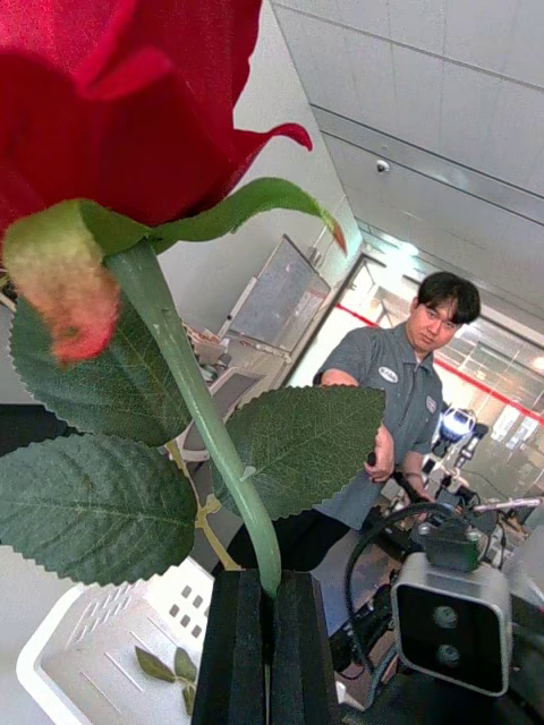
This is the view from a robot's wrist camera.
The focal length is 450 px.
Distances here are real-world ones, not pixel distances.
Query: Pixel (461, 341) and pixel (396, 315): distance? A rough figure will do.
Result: roughly 88 cm
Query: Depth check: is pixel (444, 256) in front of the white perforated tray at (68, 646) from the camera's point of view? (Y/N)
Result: N
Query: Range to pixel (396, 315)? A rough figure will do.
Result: roughly 582 cm
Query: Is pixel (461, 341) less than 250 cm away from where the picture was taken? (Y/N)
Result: N
